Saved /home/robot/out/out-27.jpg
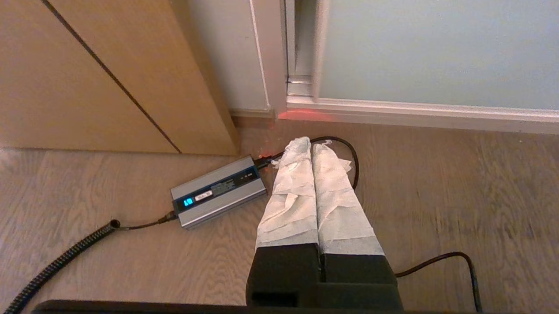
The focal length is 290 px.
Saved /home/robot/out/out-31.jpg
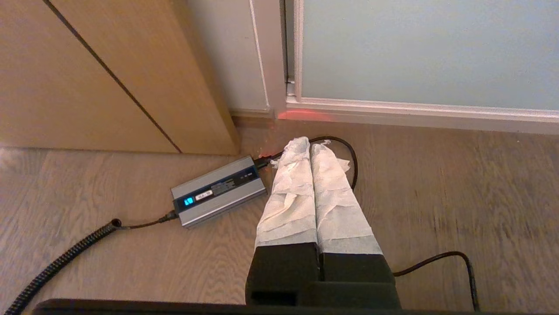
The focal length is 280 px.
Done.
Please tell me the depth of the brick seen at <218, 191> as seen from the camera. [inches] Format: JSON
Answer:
{"answer_in": 28.8}
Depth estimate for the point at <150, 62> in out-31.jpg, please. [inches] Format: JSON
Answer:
{"answer_in": 18.4}
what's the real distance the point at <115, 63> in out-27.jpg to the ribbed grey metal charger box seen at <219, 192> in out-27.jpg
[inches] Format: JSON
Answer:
{"answer_in": 14.6}
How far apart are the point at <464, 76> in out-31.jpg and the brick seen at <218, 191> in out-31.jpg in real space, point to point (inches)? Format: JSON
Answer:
{"answer_in": 25.7}
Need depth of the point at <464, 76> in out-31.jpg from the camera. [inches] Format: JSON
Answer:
{"answer_in": 26.0}
